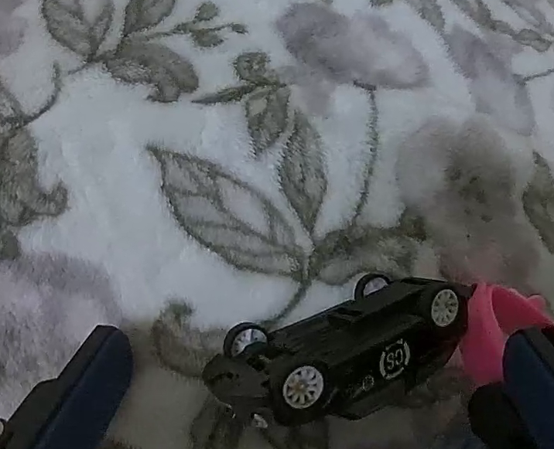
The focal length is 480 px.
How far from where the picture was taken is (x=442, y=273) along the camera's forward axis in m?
0.157

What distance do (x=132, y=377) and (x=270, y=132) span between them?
0.085 m

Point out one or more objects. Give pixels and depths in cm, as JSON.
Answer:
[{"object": "black toy car", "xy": [347, 353], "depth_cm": 10.5}, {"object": "floral blanket", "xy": [7, 133], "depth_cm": 12.4}]

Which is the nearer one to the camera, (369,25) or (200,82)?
(200,82)

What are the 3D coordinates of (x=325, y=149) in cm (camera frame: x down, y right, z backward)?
(-2.5, 1.6, -15.7)

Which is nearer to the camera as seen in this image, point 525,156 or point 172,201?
point 172,201

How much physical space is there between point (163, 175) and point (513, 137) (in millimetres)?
149

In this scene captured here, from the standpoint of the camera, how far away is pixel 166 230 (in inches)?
5.20

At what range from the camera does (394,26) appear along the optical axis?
7.59 inches

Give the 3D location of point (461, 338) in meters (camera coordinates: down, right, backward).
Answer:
(0.033, 0.051, -0.124)

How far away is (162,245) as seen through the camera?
130mm

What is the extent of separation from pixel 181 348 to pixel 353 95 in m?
0.106

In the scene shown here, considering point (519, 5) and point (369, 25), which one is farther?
point (519, 5)

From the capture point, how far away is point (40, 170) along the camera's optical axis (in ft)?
0.409

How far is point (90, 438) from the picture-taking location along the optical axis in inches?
3.55

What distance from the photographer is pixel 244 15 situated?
167 millimetres

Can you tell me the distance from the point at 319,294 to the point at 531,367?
6.7 centimetres

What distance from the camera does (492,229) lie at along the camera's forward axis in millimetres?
171
